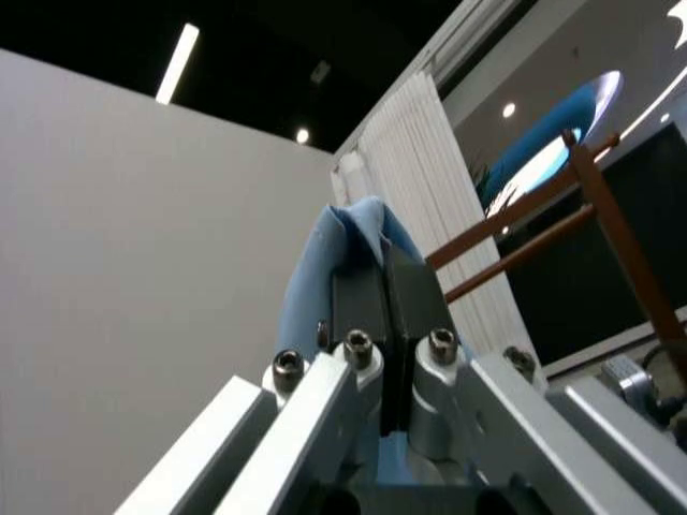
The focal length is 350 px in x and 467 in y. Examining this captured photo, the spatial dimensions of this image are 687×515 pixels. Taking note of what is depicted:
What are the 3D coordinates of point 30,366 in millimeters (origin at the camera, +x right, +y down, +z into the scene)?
(-579, 149, 644)

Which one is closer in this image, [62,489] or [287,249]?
[62,489]

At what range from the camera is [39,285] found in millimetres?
697

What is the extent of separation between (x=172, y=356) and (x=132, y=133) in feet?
1.60

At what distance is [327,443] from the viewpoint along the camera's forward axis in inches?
2.90

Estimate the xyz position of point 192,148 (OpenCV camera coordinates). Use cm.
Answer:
(-45.6, -25.7, 106.8)

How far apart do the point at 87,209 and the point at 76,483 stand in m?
0.45

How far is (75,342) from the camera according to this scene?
702 mm

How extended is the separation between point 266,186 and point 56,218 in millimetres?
601

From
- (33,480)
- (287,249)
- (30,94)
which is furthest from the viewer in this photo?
(287,249)

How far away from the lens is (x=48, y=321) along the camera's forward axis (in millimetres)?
686

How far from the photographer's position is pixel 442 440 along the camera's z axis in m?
0.10

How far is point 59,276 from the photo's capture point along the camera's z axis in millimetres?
726

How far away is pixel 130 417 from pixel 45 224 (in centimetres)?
36.5

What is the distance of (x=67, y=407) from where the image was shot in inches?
25.91

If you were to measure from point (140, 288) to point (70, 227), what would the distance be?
174mm

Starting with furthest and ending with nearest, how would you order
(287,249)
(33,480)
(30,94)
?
(287,249)
(30,94)
(33,480)

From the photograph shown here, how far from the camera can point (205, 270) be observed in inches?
37.65

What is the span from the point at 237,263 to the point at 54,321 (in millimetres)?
443

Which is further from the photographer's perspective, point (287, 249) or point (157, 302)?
point (287, 249)

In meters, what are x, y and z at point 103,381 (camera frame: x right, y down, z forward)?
(-0.489, 0.188, 0.712)

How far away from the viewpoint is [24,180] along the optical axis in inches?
29.57

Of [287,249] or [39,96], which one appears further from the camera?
[287,249]
